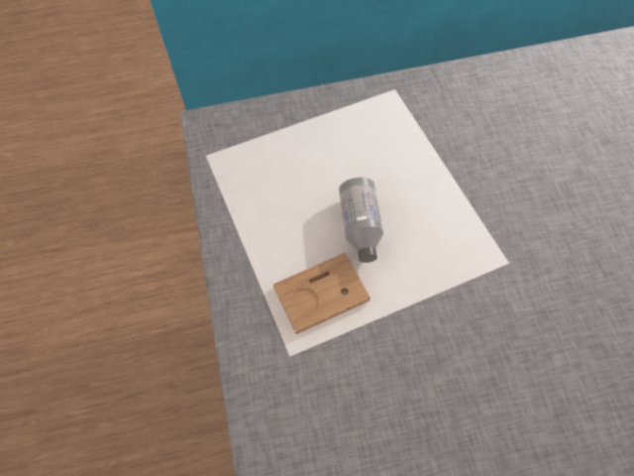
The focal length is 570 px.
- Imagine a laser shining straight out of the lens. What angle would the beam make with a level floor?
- 62°
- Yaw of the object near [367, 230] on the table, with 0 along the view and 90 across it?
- 4°
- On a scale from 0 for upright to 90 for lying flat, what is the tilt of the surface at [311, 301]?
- 90°
